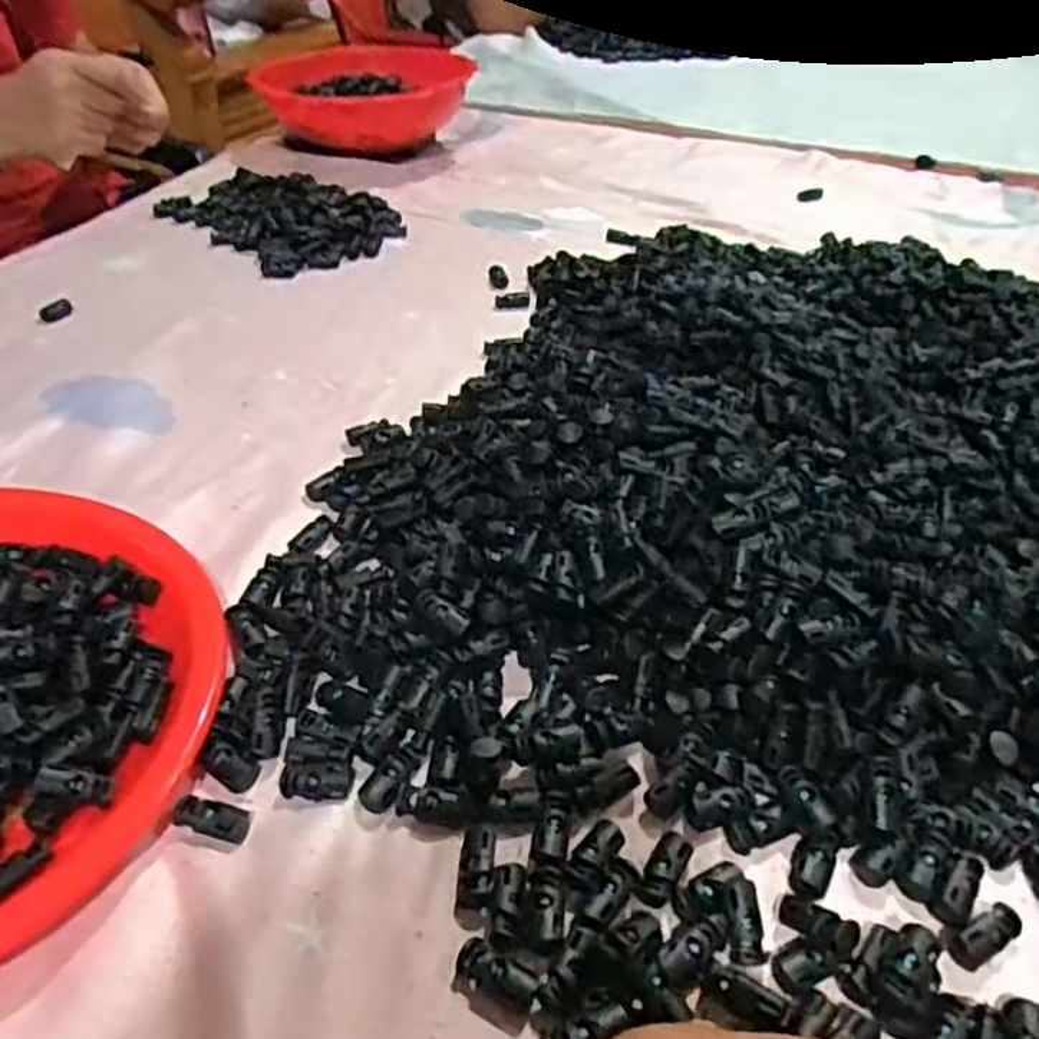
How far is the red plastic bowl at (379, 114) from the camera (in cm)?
100.7
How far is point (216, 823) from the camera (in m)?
0.330
